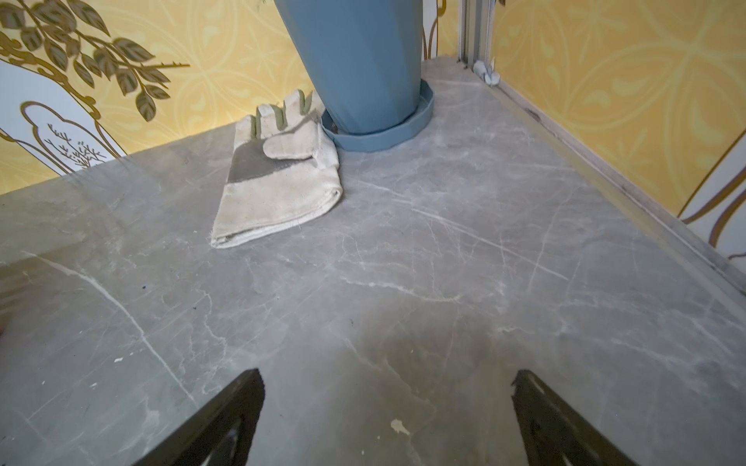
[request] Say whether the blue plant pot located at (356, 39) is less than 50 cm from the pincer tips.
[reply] yes
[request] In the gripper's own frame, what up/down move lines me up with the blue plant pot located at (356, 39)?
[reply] 12.7 cm up
